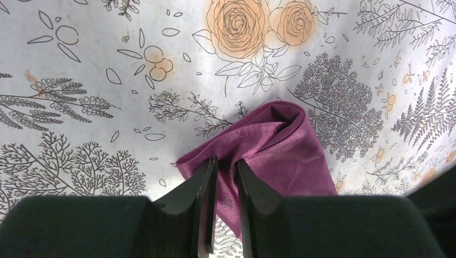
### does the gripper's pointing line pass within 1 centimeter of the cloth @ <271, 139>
Nope.

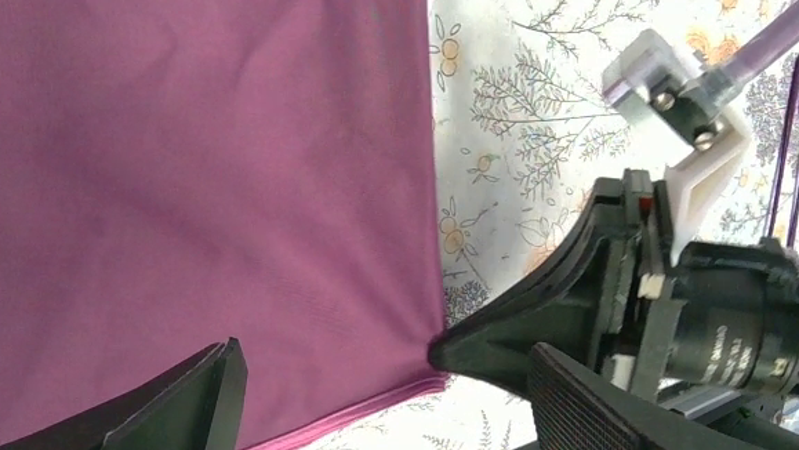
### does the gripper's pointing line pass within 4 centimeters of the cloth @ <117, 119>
Nope.

